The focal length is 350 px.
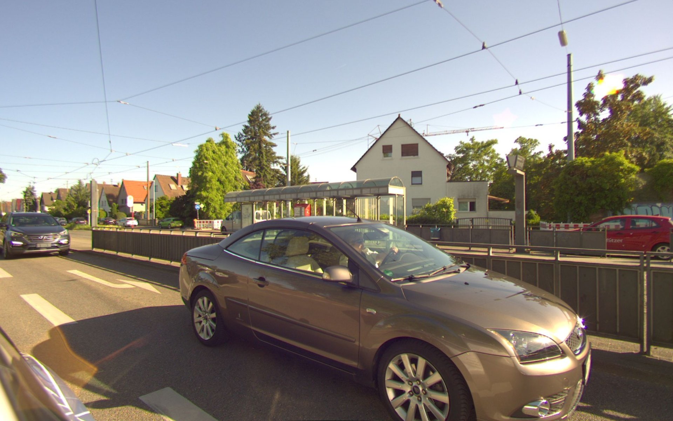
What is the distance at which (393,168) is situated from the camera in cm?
3642

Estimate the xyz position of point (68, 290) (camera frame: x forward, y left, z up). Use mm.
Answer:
(7188, 5409, -1616)

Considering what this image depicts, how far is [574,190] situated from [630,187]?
2.59 metres

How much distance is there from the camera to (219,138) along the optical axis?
49.6m

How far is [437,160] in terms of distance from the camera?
35.2 meters

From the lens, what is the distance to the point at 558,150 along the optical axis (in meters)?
24.6

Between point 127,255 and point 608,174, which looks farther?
point 608,174

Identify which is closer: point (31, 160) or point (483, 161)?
point (31, 160)

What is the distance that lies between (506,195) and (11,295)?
1702 inches

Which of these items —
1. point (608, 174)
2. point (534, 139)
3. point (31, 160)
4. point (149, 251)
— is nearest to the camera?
point (149, 251)

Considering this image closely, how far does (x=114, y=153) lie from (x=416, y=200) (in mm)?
26461

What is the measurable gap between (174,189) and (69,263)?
216ft

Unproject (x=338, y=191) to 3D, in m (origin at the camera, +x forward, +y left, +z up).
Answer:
(16.31, -0.34, 0.83)

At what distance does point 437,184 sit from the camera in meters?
35.2

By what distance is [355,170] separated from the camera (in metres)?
38.6

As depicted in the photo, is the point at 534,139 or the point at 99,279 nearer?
the point at 99,279

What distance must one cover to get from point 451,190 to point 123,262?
30167mm

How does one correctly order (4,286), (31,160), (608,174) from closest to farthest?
(4,286), (608,174), (31,160)

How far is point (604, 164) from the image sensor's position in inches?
721

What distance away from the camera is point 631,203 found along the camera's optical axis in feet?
60.0

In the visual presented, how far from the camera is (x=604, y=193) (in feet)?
60.4

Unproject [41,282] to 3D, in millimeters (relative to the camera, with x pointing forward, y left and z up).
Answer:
(8087, 6702, -1637)

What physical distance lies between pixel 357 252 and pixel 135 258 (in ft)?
33.4
